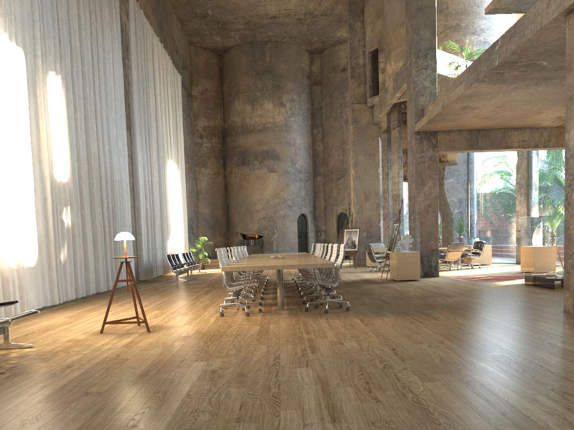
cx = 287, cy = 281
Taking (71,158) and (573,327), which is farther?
(71,158)

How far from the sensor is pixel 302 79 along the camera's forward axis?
87.5 feet

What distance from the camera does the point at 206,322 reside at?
22.6 feet

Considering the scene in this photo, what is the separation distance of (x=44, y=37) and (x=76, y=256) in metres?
4.08

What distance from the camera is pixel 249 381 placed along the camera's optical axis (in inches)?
152

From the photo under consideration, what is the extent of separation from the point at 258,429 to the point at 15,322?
20.3 ft

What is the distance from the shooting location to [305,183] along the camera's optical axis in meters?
27.1

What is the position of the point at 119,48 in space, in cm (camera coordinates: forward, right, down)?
(1334, -455, -630)

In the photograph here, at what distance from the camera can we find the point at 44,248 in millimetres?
8700

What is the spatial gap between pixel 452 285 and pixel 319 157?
18824mm

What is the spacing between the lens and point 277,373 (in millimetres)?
4054

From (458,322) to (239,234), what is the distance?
856 inches

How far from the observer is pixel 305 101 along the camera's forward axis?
26.9 metres

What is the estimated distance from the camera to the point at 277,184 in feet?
86.1

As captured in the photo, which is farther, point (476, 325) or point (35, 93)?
point (35, 93)

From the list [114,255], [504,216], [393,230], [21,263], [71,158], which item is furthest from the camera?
[393,230]

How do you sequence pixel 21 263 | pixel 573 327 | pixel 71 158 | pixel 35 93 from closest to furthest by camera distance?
pixel 573 327 < pixel 21 263 < pixel 35 93 < pixel 71 158

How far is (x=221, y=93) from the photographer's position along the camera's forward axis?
90.2 ft

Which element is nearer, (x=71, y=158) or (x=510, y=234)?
(x=71, y=158)

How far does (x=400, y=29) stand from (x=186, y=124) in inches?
456

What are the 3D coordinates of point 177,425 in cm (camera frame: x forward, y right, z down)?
(297, -66, 87)

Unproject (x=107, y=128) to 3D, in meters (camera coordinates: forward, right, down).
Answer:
(12.24, -4.46, -3.81)

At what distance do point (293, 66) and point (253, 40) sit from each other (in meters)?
2.44
